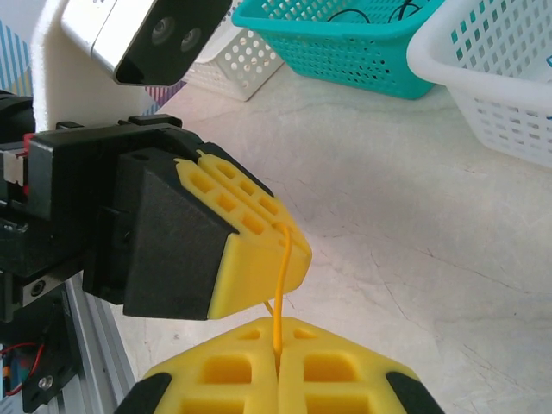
* **proximity winner the white lattice basket at [492, 87] vs the pale marbled counter at [404, 216]:** the white lattice basket
* **the point at [241, 203]–the white lattice basket at [492, 87] distance:** 15.2 centimeters
* **depth order the point at [511, 347] vs the teal plastic basket at [362, 52] - farther:** the teal plastic basket at [362, 52]
* **nearer of the point at [273, 109] and the point at [392, 127]:** the point at [392, 127]
* **the point at [161, 159] depth (from camera):** 12.0 centimeters
* **nearest to cam (the point at [381, 329]|the point at [241, 203]):** the point at [241, 203]
* **the teal plastic basket at [362, 52] → the pale marbled counter at [404, 216] length:** 15.1 centimeters
* **the point at [26, 237] depth value:** 9.8 centimeters
